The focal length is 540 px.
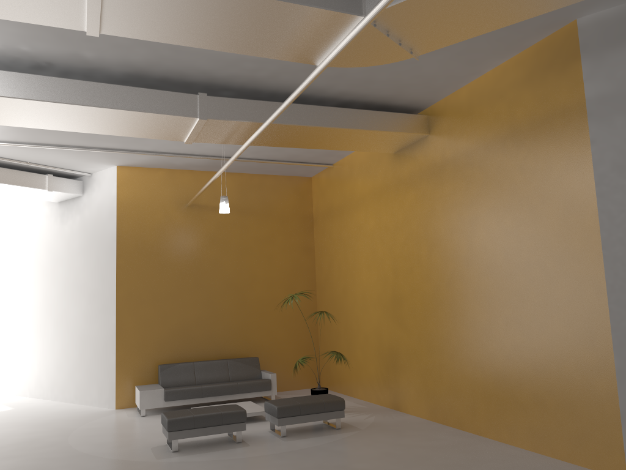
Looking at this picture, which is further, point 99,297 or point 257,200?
point 257,200

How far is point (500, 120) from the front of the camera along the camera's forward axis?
6.53m

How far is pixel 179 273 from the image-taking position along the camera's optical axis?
10.5 metres

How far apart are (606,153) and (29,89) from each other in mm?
6009

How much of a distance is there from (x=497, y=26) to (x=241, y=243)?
7282 millimetres

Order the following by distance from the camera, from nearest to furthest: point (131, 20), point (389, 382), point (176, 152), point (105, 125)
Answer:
point (131, 20) < point (105, 125) < point (389, 382) < point (176, 152)

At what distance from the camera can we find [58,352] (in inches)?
436

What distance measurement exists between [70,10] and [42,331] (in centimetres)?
904

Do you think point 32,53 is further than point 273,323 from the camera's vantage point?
No

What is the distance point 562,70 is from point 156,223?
24.8ft

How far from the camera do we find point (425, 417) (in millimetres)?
7882

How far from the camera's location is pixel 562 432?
5645mm

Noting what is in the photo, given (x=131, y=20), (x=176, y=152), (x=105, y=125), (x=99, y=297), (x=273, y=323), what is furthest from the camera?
(x=273, y=323)

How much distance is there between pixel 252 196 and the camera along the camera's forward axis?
1132 centimetres

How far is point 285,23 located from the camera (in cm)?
463

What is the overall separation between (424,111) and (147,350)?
6.53 m

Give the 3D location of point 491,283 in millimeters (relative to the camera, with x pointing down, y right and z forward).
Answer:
(597, 2189, 6659)

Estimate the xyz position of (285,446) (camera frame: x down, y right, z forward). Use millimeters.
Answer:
(2609, -336, 6697)

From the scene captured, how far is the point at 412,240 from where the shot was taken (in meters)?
8.26

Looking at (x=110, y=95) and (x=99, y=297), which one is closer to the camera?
(x=110, y=95)

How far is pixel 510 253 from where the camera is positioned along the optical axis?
6.36 metres

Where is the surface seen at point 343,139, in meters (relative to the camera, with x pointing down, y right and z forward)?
(-1.37, 0.44, 7.84)

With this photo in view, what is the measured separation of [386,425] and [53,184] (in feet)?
25.1
